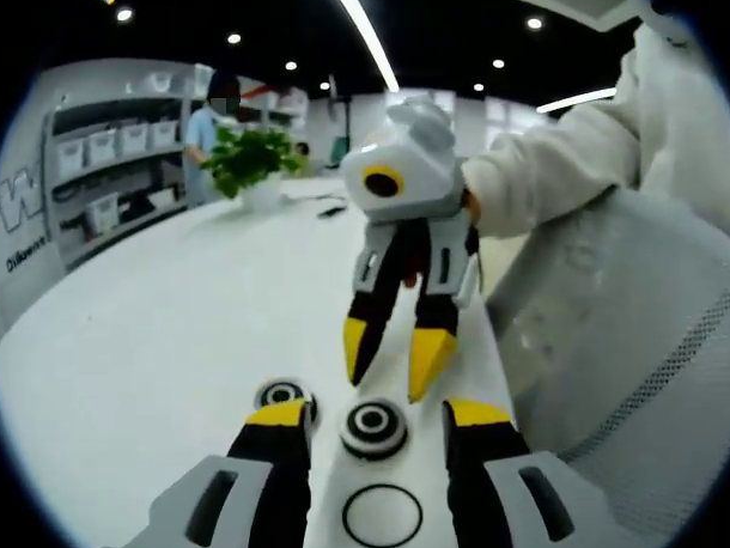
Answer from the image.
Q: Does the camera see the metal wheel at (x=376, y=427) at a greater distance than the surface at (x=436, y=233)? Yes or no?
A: no
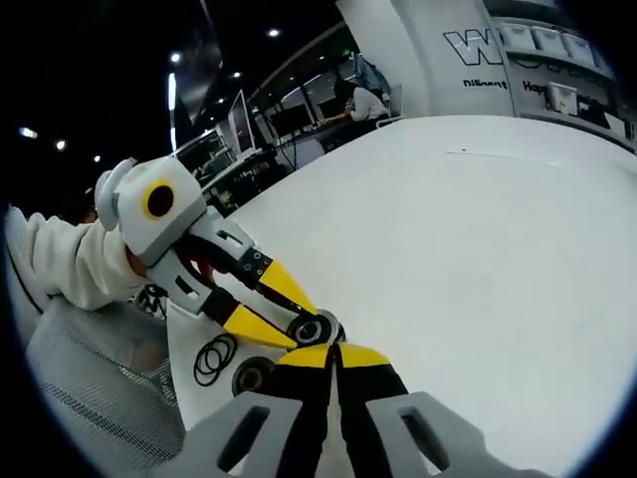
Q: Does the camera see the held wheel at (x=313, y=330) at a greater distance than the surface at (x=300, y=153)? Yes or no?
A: no
